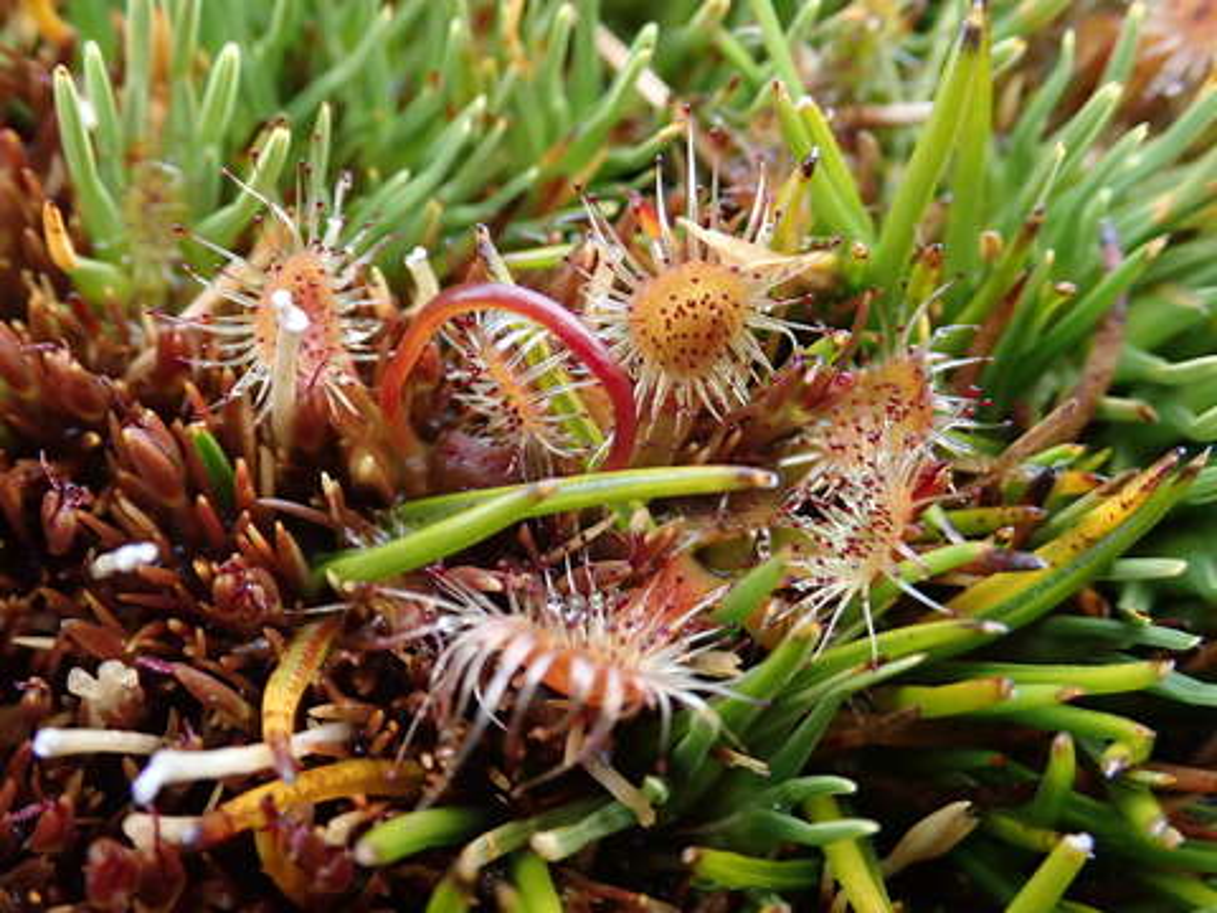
1. How far away from the viewer does the curled red stem at x=538, y=315 sit in centimeters?
8.8 cm
2. Guess how far the point at x=964, y=239 is from the lens. Measure in centimeters.
10.4 cm
3. How far does the point at x=505, y=551 lie from the point of view of this shot in centimeters?
9.5 cm
4. how far between the curled red stem at x=538, y=315 and the point at x=505, y=551
Measure in centimeters.
1.3 cm
5. How much distance separates the camera from the point at x=328, y=21 in centimeters?
11.2 cm
6. Calculate the distance from the point at x=964, y=239 to the point at x=328, y=21. Measure in centimeters.
3.7 cm
7. From the camera, how far is the point at x=1152, y=110 in centimeters?
11.5 cm
